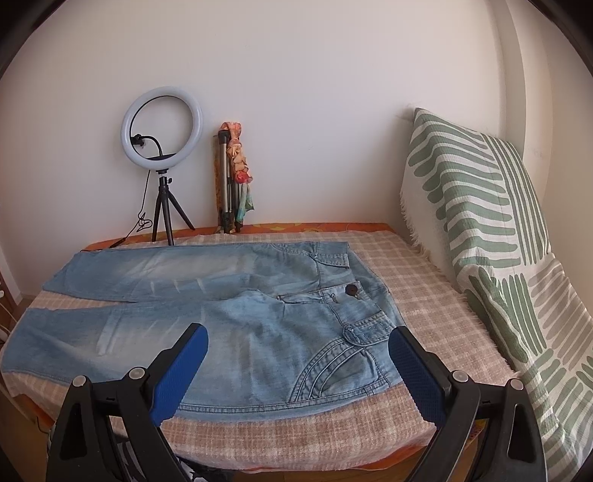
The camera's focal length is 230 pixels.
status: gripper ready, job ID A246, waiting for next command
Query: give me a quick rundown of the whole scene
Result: A pair of light blue jeans is laid out on a table with a checked cloth, with two black gripper fingers with blue pads in front. Behind the jeans, a ring light on a small tripod and a folded stand with colourful fabric are near a plain pale wall. A white fabric with green stripes is draped over something on the right.
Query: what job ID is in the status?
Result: A246
Query: The point at (363, 113) is how far from the point at (165, 386) in centimetres? No need to be exact. Tell me briefly.
Result: They're about 77 cm apart.
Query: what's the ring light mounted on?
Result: A small black tripod
Query: How far is the jeans at pixel (256, 329) to the point at pixel (483, 231) in centimetres? No need to be exact. Tell me briefly.
Result: I'd say 58 cm.
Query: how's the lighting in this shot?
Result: Soft and fairly dim, darker at the corners
Query: distance from camera to the point at pixel (483, 231) in centimetres? No need to be exact. Tell me briefly.
Result: The depth is 46 cm.
